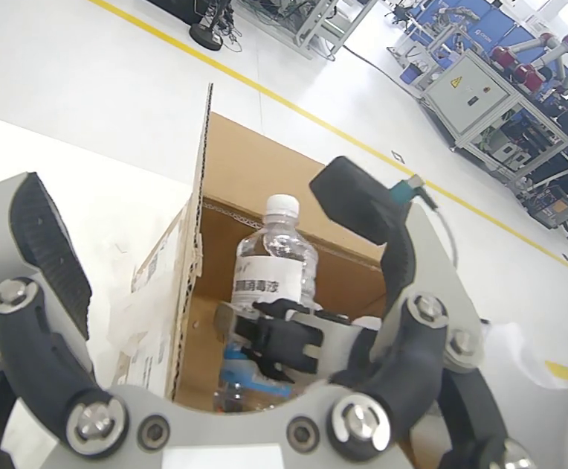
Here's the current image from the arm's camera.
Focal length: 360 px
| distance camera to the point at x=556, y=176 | 460.5 cm |
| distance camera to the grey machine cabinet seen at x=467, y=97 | 441.0 cm |
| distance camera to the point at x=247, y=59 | 256.1 cm |
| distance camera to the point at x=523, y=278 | 327.6 cm |
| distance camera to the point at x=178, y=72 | 189.9 cm |
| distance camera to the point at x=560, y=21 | 615.0 cm |
